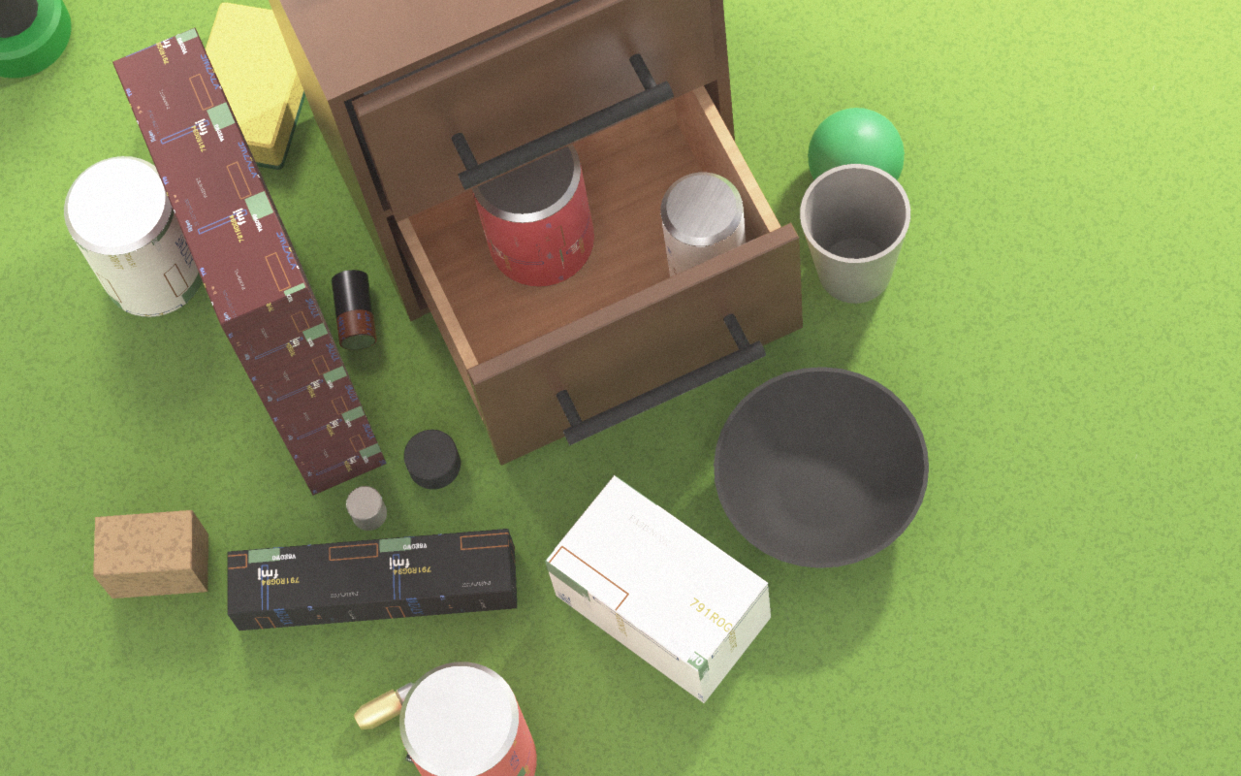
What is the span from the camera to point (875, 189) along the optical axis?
5.858 feet

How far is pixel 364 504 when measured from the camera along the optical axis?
1.77m

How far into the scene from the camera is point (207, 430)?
72.10 inches

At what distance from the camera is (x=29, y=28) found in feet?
6.32

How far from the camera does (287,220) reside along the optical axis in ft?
6.20

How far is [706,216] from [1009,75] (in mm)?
311

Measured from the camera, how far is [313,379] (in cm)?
165.2

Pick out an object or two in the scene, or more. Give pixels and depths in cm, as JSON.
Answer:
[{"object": "bowl", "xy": [821, 467], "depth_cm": 178.1}]

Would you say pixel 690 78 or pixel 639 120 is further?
pixel 639 120

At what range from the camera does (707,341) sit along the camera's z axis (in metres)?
1.76

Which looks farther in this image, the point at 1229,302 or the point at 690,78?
the point at 1229,302

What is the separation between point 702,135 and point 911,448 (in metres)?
0.26

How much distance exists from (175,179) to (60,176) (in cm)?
36.7

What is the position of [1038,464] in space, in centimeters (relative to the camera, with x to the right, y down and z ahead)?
(28.0, 5.1, 177.3)

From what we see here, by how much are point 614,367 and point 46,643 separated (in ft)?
1.40

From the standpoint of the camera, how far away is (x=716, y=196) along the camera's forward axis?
1.71 metres

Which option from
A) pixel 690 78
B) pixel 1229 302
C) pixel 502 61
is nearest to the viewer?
pixel 502 61

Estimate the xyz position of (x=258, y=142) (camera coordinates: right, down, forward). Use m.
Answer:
(-0.256, -0.174, 1.873)
